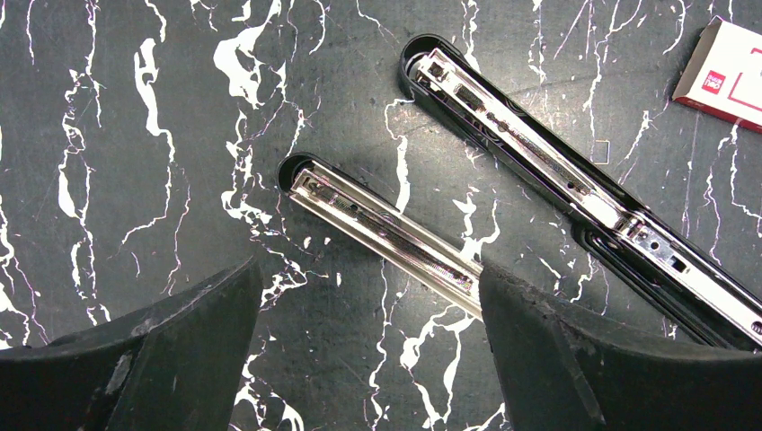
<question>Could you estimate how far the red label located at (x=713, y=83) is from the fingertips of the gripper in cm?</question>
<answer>20.2</answer>
